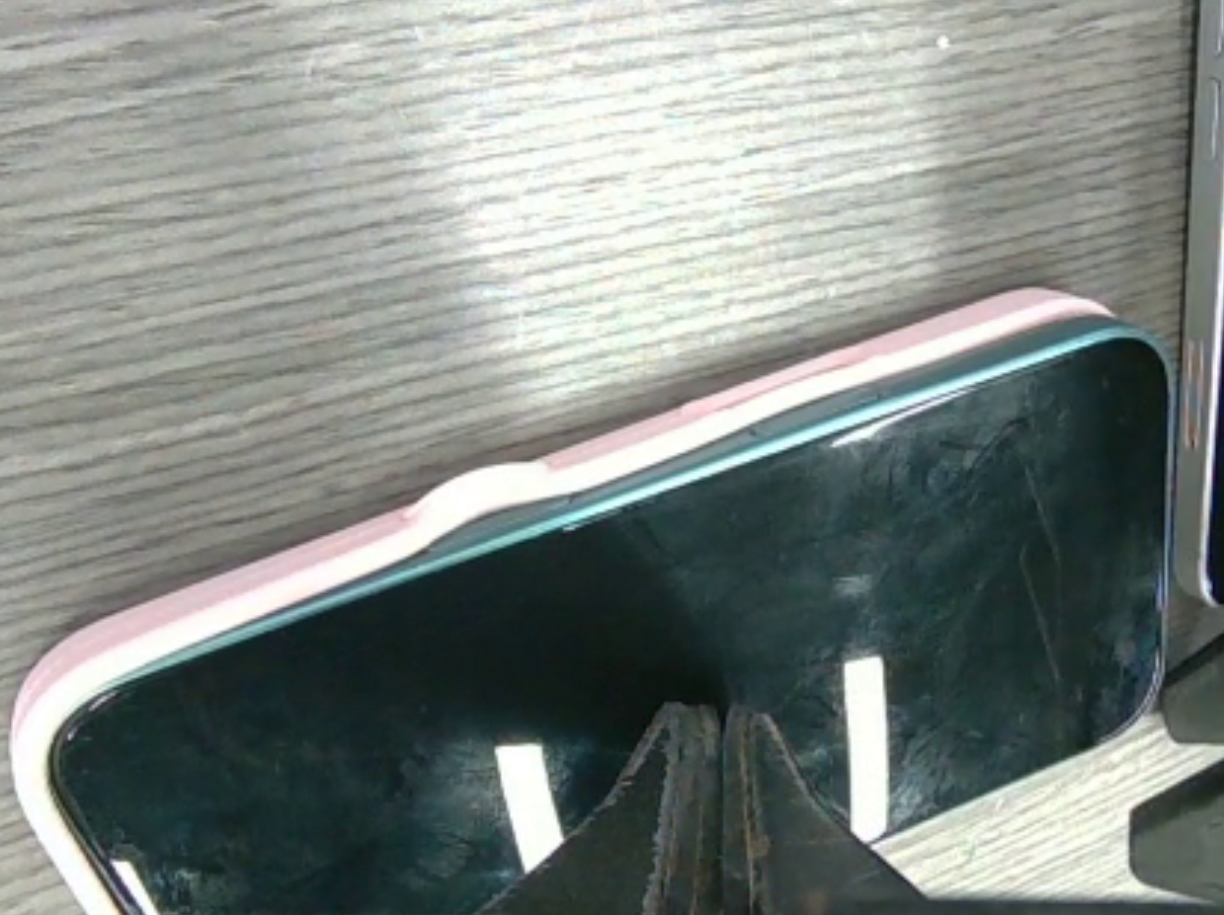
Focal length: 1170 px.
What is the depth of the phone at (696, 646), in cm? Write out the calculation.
Physical size ≈ 14.9 cm
Edge pixels: (53, 861), (1170, 489)
Size in pixels = √((1170 - 53)² + (861 - 489)²) = 1177 px
Distance = focal length × physical size / size in pixels = 1170 × 14.9 / 1177 = 14.8 cm
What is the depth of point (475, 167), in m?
0.127
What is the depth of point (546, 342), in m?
0.138
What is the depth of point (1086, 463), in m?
0.160
